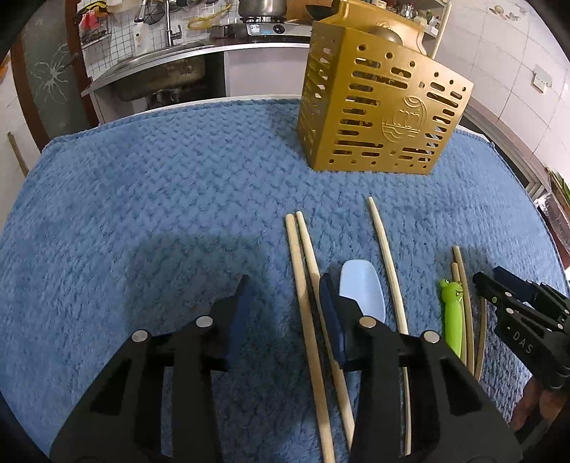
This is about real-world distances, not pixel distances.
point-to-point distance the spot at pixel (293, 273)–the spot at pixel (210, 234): 6.3 centimetres
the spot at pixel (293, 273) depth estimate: 13.6 centimetres
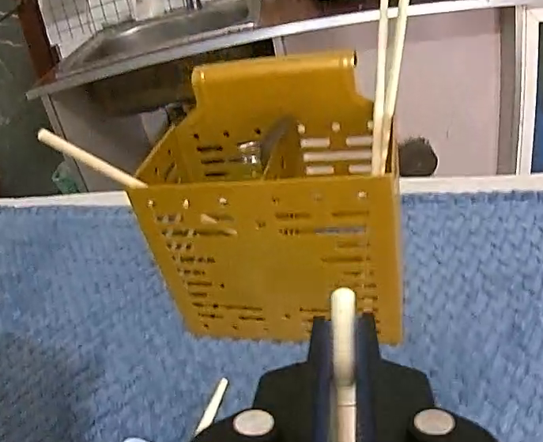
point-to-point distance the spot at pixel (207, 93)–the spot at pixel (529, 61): 105.0 centimetres
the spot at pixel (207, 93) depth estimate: 30.6 centimetres
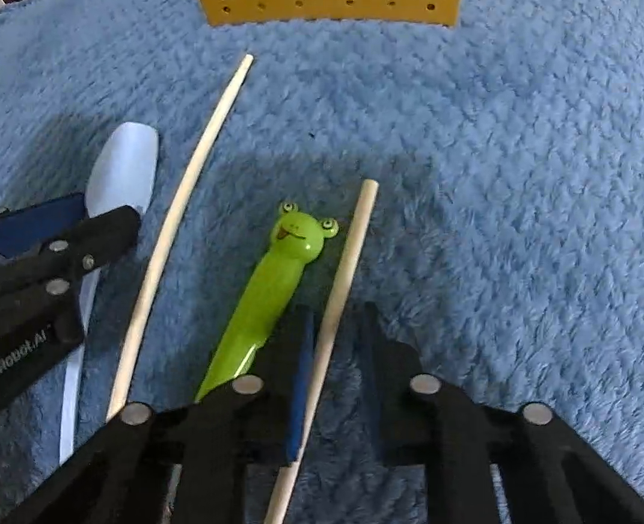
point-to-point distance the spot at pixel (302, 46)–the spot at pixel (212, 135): 7.1 centimetres
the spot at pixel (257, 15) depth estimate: 18.0 centimetres
